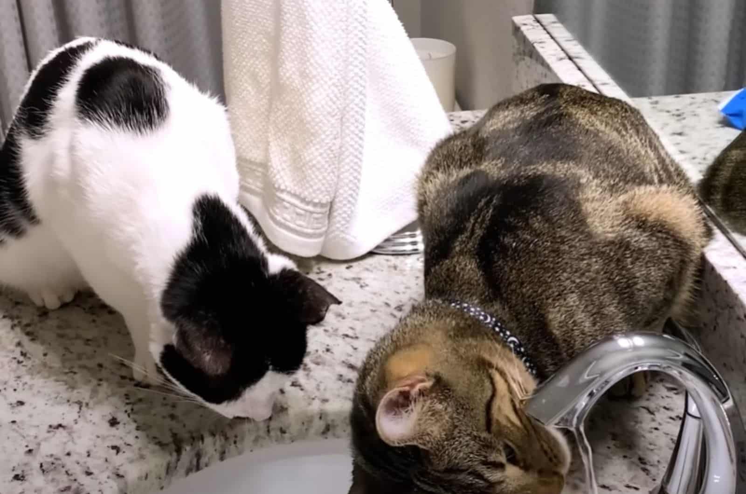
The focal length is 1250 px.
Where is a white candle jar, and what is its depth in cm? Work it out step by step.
Position in the image: (439, 67)
Edge pixels: (429, 38), (453, 110)
Size in pixels = √((453 − 429)² + (110 − 38)²) = 76 px
True size ≈ 8.5 cm
Depth = focal length × true size ÷ size in pixels = 1250 × 8.5 ÷ 76 = 139.8 cm
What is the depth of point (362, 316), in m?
0.975
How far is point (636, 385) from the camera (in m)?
0.872
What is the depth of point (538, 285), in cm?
82.9
